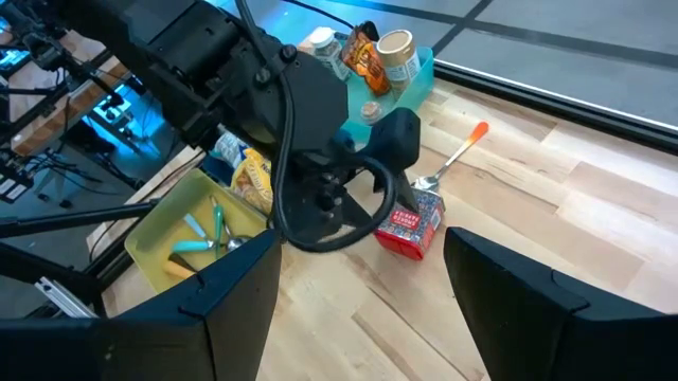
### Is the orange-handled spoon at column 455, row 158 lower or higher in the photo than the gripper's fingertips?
The orange-handled spoon at column 455, row 158 is higher in the photo.

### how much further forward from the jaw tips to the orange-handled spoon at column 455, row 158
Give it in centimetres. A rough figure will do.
Close to 41 cm.

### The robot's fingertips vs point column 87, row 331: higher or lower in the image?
In the image, the robot's fingertips appear higher than point column 87, row 331.

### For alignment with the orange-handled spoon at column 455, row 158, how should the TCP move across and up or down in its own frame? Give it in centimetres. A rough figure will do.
In the end effector's frame, pointing the fingers straight at the orange-handled spoon at column 455, row 158 calls for a shift of 17 cm to the right and 8 cm down.

